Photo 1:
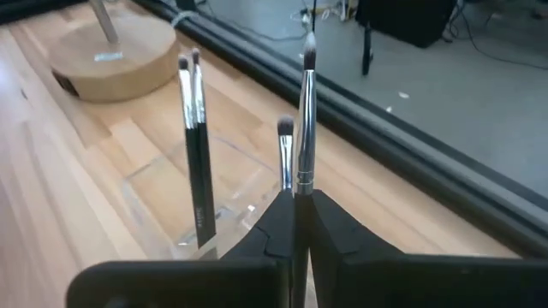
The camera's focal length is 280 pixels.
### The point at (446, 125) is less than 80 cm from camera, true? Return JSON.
{"estimate": false}

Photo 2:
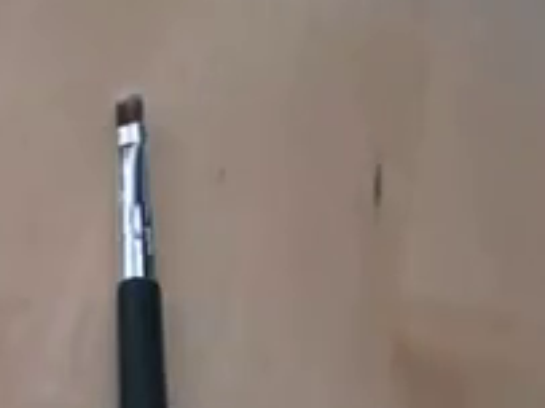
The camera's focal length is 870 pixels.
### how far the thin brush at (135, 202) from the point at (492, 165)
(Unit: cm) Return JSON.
{"estimate_cm": 4}

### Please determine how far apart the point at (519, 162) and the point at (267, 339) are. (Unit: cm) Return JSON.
{"estimate_cm": 3}

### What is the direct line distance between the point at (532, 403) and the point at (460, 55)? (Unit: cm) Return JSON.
{"estimate_cm": 4}

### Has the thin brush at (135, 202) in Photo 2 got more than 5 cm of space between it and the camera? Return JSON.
{"estimate": true}

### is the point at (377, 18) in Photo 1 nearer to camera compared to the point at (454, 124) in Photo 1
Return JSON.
{"estimate": false}

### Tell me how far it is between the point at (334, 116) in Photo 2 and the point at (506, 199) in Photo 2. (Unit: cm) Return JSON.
{"estimate_cm": 2}

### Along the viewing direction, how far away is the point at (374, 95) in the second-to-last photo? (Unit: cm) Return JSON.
{"estimate_cm": 164}

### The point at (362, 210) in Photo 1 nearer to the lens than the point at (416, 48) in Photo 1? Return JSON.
{"estimate": true}

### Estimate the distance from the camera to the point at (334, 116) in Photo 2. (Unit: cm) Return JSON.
{"estimate_cm": 10}

